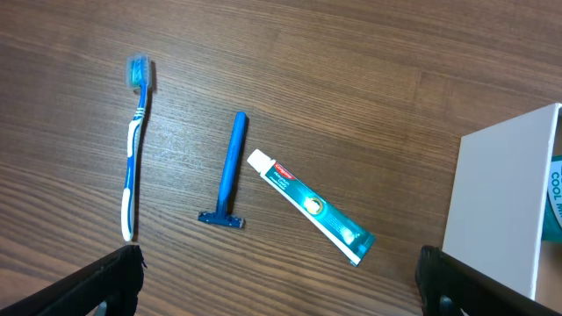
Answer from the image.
Input: If the small toothpaste tube at (x=352, y=238) is tapped gently on its left side as the camera sees it, so it shifts a bit, are the blue-white toothbrush at (x=137, y=75) and the small toothpaste tube at (x=352, y=238) closer together or further apart afterwards?
Output: further apart
Input: From the camera's view, which side of the gripper, right or left, is opposite the side the small toothpaste tube at (x=352, y=238) is on?
Output: left
Input: If the gripper slid straight sideways into the blue-white toothbrush at (x=137, y=75), which side of the blue-white toothbrush at (x=137, y=75), as the camera sees it, would not take the hit, right or left?
Output: left
